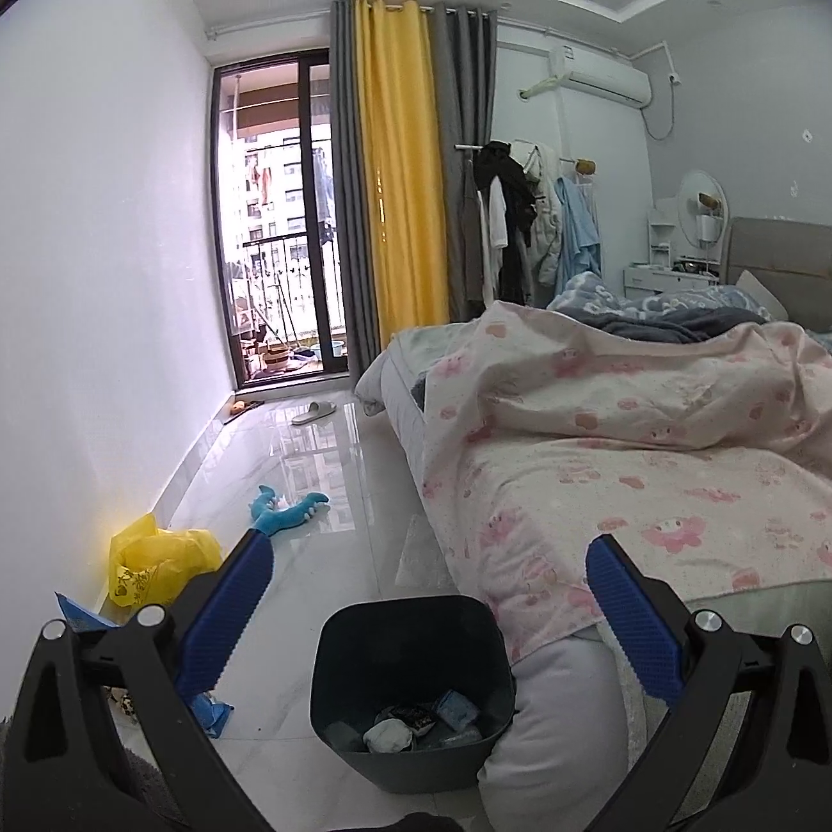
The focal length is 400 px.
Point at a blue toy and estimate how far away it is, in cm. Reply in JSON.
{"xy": [283, 521], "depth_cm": 108.3}
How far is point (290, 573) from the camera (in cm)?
91.8
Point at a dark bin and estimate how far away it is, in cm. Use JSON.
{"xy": [407, 672], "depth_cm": 53.9}
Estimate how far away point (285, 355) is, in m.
2.999
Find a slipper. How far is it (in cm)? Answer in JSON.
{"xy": [315, 413], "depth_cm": 190.8}
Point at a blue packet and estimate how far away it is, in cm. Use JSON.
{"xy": [208, 708], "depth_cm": 48.8}
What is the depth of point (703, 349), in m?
0.478
